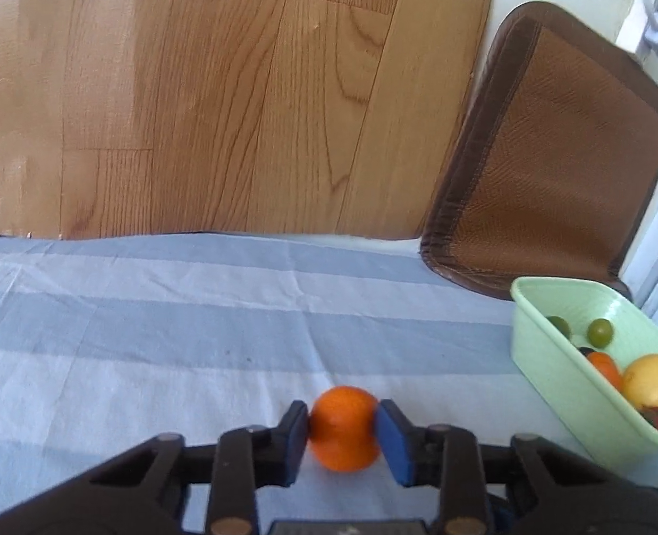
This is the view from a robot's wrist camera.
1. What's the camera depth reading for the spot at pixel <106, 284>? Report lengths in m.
0.253 meters
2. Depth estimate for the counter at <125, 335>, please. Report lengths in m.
0.212 meters
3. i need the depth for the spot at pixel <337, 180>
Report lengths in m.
0.368 meters
